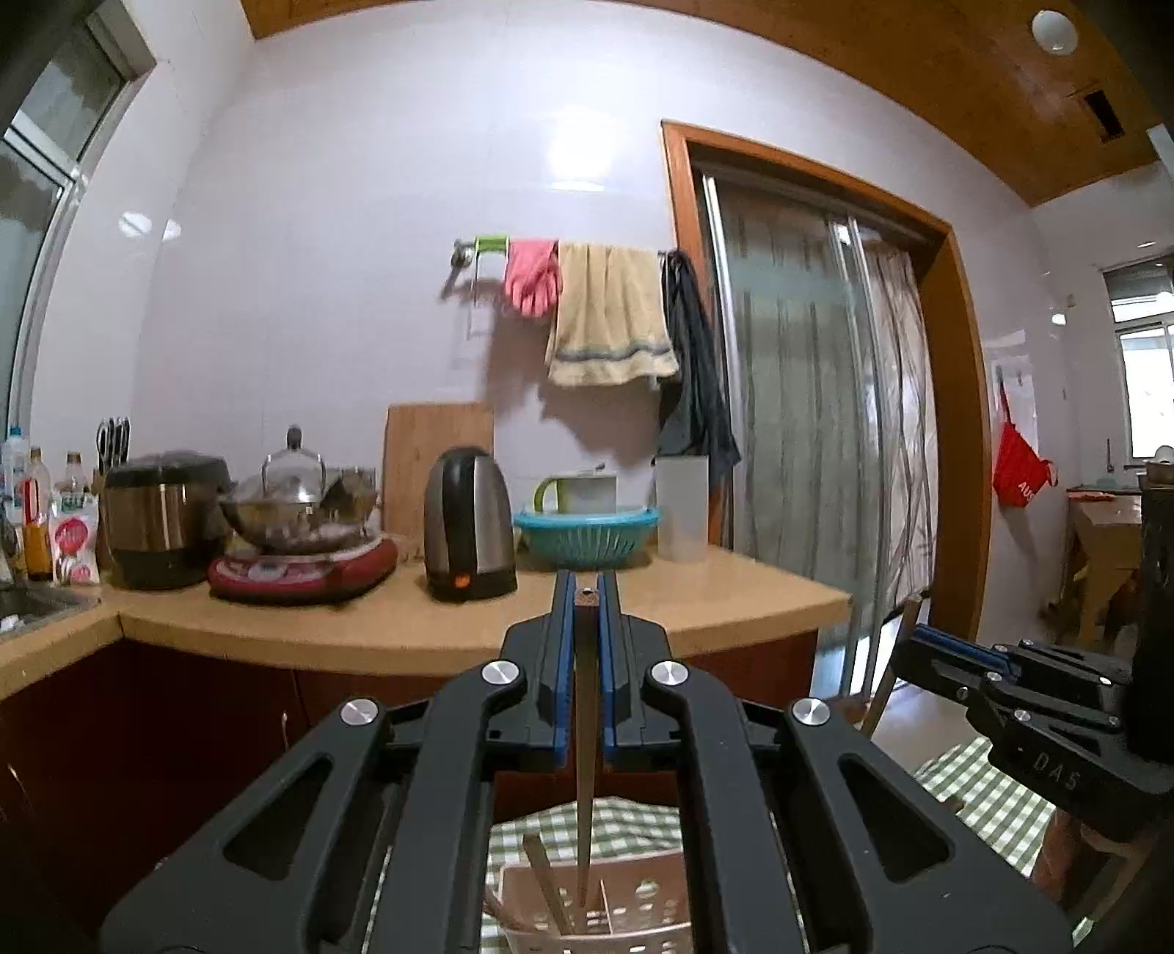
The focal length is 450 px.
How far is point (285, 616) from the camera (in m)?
0.510
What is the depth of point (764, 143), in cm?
118.6
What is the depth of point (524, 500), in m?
1.050
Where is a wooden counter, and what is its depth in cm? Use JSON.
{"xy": [412, 624], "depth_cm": 53.2}
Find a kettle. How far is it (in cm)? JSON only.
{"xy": [470, 544], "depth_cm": 63.7}
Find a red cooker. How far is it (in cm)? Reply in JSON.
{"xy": [301, 566], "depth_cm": 58.8}
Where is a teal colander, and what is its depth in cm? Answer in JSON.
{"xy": [588, 536], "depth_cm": 79.8}
